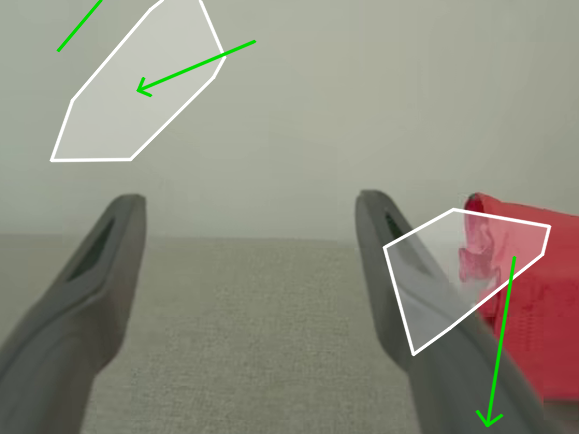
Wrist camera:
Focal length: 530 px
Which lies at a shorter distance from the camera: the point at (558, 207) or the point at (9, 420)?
point at (9, 420)

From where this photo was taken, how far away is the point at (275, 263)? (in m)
0.449

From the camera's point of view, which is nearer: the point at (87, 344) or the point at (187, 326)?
point at (87, 344)

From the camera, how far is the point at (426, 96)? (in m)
0.590

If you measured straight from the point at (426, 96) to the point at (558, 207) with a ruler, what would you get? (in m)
0.213

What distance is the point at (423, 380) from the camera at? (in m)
0.080

